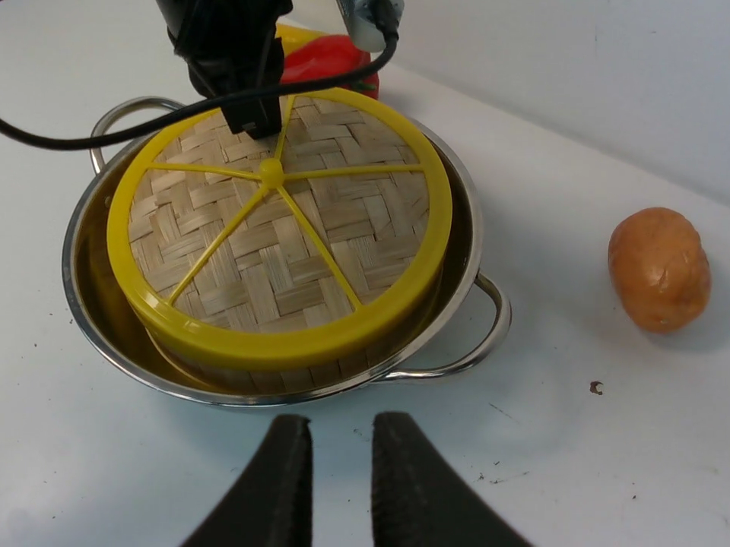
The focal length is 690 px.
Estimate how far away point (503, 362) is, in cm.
47.7
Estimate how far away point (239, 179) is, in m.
0.460
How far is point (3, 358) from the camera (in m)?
0.512
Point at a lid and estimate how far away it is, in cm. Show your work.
Location: (277, 234)
Endpoints: (112, 268), (450, 200)
Size in pixels = √((450 − 112)² + (268 − 200)²) = 345 px
True size ≈ 21.9 cm
Depth = focal length × true size ÷ size in pixels = 690 × 21.9 ÷ 345 = 43.8 cm
